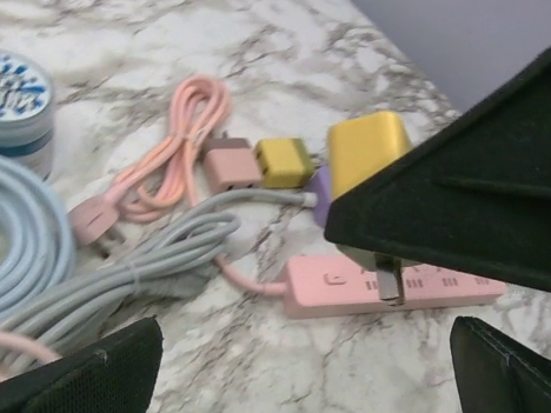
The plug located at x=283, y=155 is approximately 0.05 m in width.
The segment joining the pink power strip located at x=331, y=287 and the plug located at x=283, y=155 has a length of 0.13 m.
